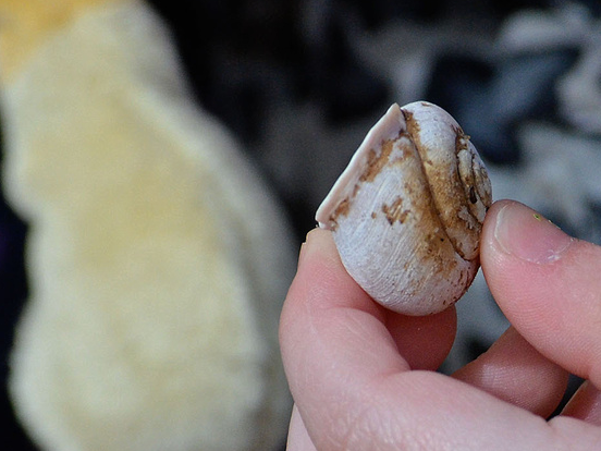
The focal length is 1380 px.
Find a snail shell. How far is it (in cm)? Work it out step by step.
Pixel: (409, 210)
Edge pixels: (405, 313), (418, 101)
Size in the image = √((418 - 405)² + (313 - 101)²) = 212 px
Physical size ≈ 2.8 cm
Depth = focal length · physical size / size in the image = 1380 · 2.8 / 212 = 18.2 cm
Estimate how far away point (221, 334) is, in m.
0.244
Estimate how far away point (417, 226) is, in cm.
18.1
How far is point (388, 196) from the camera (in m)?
0.179
